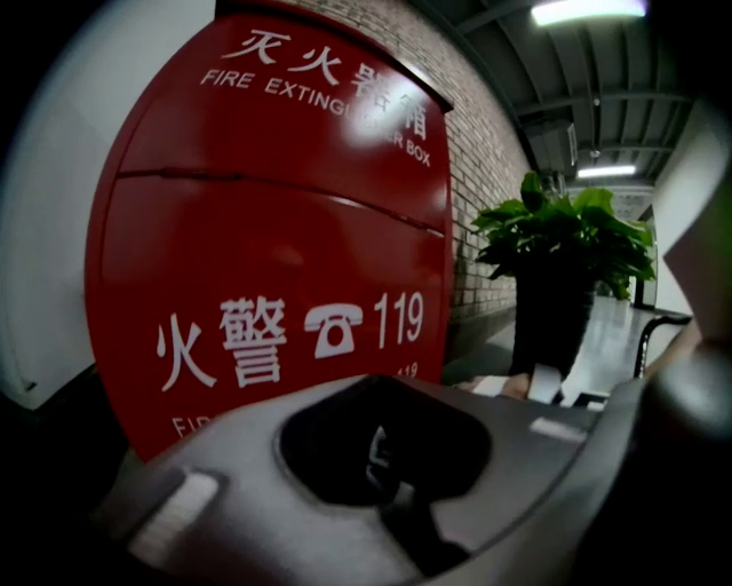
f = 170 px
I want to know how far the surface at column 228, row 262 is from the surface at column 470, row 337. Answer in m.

I'd say 0.822 m.

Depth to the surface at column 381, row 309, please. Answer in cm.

15.3 cm.

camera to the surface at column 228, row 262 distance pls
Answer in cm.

It's roughly 8.4 cm from the lens.

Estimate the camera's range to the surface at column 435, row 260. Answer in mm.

That's 193 mm.

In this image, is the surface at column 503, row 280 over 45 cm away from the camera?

yes

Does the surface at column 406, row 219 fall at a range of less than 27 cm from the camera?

yes

